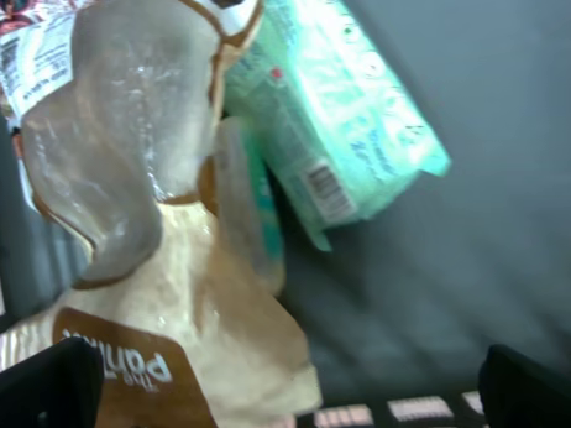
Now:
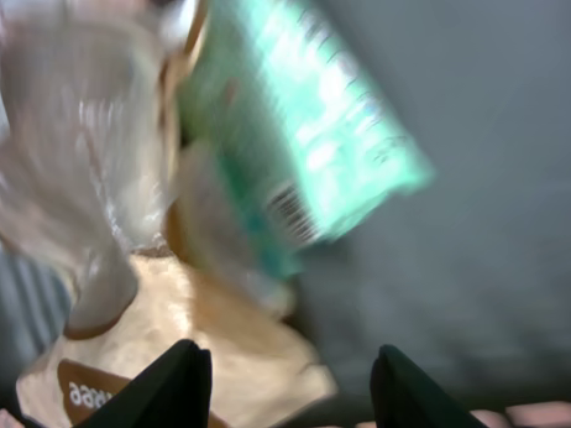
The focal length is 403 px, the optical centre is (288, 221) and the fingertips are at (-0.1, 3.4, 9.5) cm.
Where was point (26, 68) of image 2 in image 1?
[98, 32]
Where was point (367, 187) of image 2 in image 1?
[397, 167]
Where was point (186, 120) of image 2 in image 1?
[228, 101]
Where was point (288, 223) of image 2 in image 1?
[321, 199]
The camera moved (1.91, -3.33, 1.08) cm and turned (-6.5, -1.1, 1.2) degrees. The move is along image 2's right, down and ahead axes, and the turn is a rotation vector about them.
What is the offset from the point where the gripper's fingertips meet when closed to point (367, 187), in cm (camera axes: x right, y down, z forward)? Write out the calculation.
In image 1: (397, 167)
Lens distortion: small
Without the rotation = (397, 167) rotated by (6.5, 1.1, -1.2) degrees = (406, 117)
Disparity in y = 117 − 187 = -70 px
Pixels from centre = 117 − 221 = -104 px
Depth = (focal length × move down − pixels from centre × move ahead) / disparity = (403 × (-3.33) − (-104) × 1.08) / (-70) = (-1341.99 − (-112.32)) / (-70) = -1229.67 / (-70) = 17.6 cm
Right of the camera = (x − centre x) × depth / focal length = (367 − 288) × 17.6 / 403 = 3.5 cm
Down from the camera = (y − centre y) × depth / focal length = (187 − 221) × 17.6 / 403 = -1.5 cm
Offset = (right, down, depth) − fingertips = (3.5, -1.5, 17.6) − (-0.1, 3.4, 9.5) = (3.6, -4.9, 8.1) cm
Is that point where the fingertips would close? no
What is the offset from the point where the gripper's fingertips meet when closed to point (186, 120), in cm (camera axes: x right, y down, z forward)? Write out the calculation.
In image 1: (228, 101)
Lens distortion: small
Without the rotation = (228, 101) rotated by (6.5, 1.1, -1.2) degrees = (230, 51)
Disparity in y = 51 − 120 = -69 px
Pixels from centre = 51 − 221 = -170 px
Depth = (focal length × move down − pixels from centre × move ahead) / disparity = (403 × (-3.33) − (-170) × 1.08) / (-69) = (-1341.99 − (-183.6)) / (-69) = -1158.39 / (-69) = 16.8 cm
Right of the camera = (x − centre x) × depth / focal length = (186 − 288) × 16.8 / 403 = -4.3 cm
Down from the camera = (y − centre y) × depth / focal length = (120 − 221) × 16.8 / 403 = -4.2 cm
Offset = (right, down, depth) − fingertips = (-4.3, -4.2, 16.8) − (-0.1, 3.4, 9.5) = (-4.2, -7.6, 7.3) cm
Is that point where the fingertips would close? no
